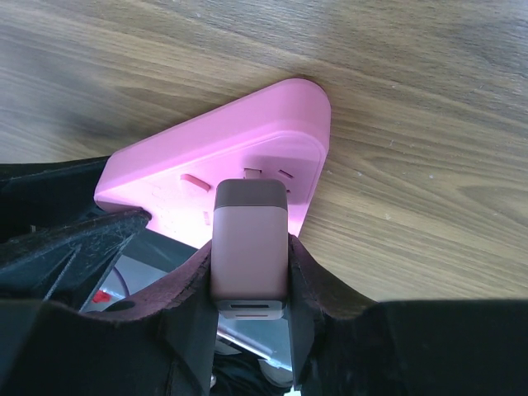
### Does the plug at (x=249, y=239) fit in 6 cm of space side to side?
Yes

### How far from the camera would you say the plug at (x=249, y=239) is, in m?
Around 0.111 m

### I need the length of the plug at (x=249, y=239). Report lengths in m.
Around 0.053 m

